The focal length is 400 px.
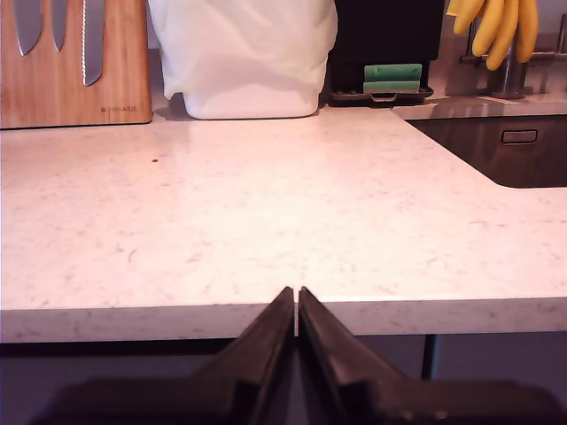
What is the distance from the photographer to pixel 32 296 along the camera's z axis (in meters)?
0.176

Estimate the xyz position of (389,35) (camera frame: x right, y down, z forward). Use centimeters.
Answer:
(17.4, -30.6, 70.0)

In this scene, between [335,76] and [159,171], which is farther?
[335,76]

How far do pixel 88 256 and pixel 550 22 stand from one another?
993 mm

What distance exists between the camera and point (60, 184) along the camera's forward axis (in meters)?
0.320

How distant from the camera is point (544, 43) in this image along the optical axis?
84.9cm

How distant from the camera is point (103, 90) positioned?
58.0 centimetres

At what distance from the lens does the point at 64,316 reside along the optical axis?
0.170 meters

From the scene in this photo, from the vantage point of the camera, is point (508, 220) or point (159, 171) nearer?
point (508, 220)

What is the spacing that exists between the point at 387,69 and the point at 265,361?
2.318 ft

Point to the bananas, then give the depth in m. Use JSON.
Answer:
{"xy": [493, 26], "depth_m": 0.626}

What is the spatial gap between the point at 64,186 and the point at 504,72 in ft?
2.787

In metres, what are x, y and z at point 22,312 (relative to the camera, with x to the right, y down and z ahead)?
(-0.111, 0.042, 0.168)

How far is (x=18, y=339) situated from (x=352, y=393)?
169 millimetres

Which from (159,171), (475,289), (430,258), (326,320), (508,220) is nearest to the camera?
(326,320)

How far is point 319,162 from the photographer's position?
15.22 inches

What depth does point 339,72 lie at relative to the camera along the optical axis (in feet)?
2.376

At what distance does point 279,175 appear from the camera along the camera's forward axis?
0.346 m
